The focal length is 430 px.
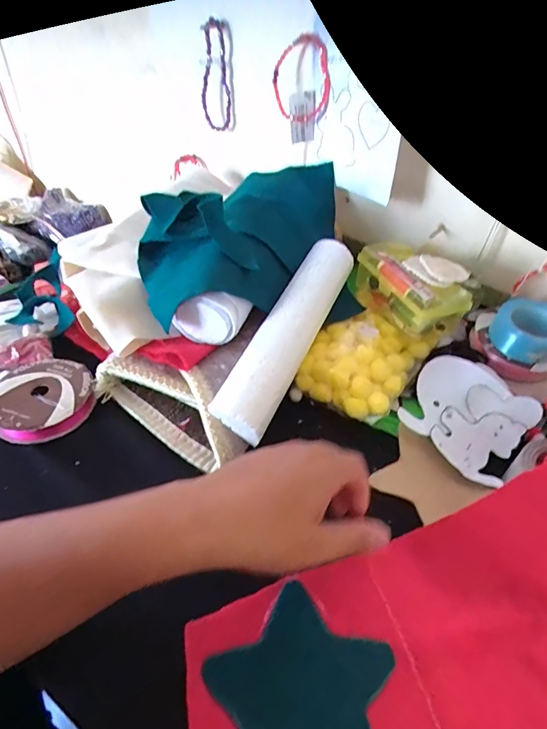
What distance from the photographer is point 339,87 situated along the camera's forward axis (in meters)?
0.49

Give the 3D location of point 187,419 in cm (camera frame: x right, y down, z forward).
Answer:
(-8.4, 5.4, 41.5)

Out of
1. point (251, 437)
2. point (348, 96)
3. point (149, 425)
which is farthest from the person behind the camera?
point (348, 96)

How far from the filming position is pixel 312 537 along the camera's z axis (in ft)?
0.86

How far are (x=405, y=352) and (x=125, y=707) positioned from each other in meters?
0.47

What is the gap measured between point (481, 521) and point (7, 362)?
48.5cm

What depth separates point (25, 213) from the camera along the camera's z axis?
0.97 meters

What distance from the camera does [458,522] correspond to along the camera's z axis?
1.061 feet

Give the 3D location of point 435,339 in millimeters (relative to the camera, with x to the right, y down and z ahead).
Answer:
(181, -28, 476)

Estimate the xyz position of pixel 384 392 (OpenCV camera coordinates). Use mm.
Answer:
(111, 28, 427)

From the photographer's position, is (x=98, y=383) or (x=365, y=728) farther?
(x=98, y=383)

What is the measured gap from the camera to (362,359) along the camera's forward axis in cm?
43.5

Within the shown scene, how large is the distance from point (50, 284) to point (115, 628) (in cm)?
43.8

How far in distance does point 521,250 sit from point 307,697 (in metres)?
0.48

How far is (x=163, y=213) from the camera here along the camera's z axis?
0.49 metres

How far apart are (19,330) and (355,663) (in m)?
0.47

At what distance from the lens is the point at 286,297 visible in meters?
0.44

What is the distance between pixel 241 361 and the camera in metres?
0.40

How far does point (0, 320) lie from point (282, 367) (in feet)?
1.20

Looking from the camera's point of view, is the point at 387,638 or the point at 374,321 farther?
the point at 374,321

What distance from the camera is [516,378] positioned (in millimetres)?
452

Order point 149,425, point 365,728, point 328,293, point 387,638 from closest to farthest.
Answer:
1. point 365,728
2. point 387,638
3. point 149,425
4. point 328,293

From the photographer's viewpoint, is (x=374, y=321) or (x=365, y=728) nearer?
(x=365, y=728)
